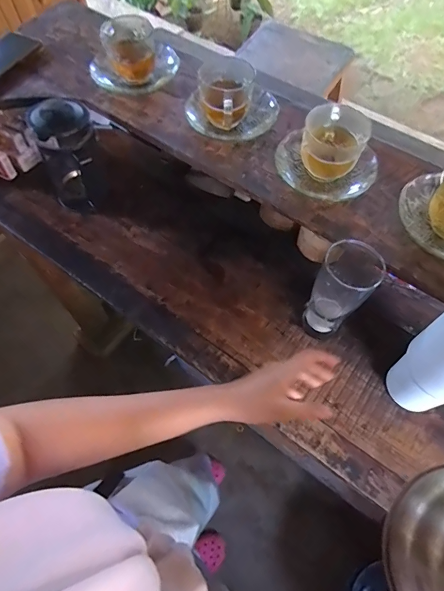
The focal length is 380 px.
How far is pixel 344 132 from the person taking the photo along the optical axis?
19.97 inches

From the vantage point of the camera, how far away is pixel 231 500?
120.5 centimetres

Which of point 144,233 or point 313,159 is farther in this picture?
point 144,233

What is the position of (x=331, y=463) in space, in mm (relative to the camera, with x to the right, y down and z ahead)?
(141, 216, 490)

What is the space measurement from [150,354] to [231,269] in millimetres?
873

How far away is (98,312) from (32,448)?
0.990 metres

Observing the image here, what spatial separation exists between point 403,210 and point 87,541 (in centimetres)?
47.5

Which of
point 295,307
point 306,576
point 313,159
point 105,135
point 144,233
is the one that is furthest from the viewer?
point 306,576

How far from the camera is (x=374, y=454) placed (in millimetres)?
496

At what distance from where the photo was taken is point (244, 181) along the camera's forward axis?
52.3 cm

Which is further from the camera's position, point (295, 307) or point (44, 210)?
point (44, 210)

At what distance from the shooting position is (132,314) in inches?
22.87

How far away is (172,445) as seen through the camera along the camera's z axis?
1.313m

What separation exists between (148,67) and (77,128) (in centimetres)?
15.9

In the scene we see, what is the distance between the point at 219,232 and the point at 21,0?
46.83 inches

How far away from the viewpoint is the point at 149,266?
629 mm

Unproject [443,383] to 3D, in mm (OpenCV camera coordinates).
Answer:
(251, 100, 430)

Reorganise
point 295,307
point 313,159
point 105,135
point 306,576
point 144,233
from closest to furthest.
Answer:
point 313,159 → point 295,307 → point 144,233 → point 105,135 → point 306,576

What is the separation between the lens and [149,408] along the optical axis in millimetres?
389

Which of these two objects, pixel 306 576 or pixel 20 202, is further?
pixel 306 576

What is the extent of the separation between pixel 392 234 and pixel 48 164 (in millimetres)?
603

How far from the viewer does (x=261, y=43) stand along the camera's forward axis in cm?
109.4

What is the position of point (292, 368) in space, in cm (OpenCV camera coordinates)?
(8.0, 8.3, 43.2)
